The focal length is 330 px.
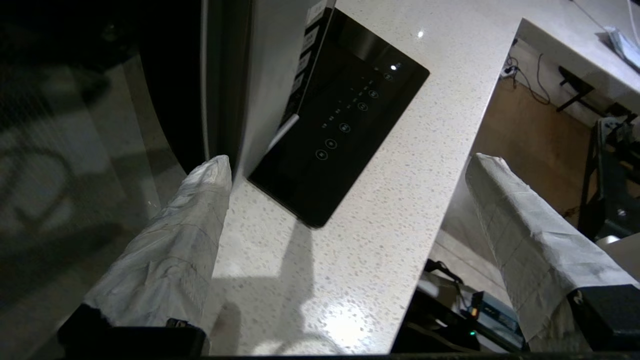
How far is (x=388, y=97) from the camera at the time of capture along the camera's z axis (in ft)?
1.352

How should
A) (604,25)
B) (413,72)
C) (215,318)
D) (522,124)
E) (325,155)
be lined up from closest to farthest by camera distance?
(215,318) < (325,155) < (413,72) < (604,25) < (522,124)

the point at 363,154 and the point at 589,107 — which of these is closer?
the point at 363,154

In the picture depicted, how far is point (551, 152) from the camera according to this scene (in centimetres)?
162.1

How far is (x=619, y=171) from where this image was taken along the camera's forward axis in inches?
20.82

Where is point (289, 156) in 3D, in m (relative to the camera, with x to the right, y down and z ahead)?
(-0.031, -0.027, 0.318)

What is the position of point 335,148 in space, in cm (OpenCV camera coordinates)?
(1.4, -3.7, 34.3)

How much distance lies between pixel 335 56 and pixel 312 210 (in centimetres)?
22.5

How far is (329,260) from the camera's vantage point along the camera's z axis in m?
0.283

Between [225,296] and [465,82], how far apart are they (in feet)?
1.457

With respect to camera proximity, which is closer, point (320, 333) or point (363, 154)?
point (320, 333)

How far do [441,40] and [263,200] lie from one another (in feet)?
1.359

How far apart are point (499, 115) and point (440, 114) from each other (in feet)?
4.644

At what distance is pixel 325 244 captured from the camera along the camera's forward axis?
28.9cm

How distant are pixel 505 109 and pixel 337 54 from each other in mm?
1558

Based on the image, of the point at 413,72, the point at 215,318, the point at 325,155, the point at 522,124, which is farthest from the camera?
the point at 522,124

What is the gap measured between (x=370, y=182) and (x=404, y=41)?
0.871ft

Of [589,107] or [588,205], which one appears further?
[589,107]

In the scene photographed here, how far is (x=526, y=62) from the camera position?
6.325 ft

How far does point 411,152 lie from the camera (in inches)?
15.05

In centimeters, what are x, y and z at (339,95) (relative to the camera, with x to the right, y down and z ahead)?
(2.1, -10.5, 38.7)

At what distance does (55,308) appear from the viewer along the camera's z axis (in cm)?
20.4

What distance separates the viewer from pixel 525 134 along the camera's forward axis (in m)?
1.617
